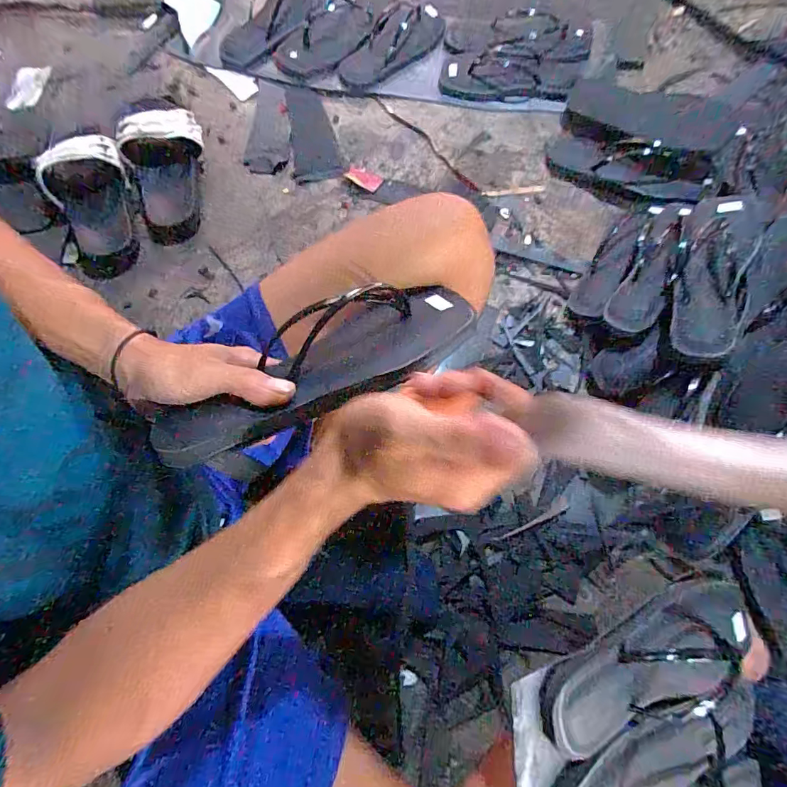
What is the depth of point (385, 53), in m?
0.769
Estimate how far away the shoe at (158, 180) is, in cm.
70.1
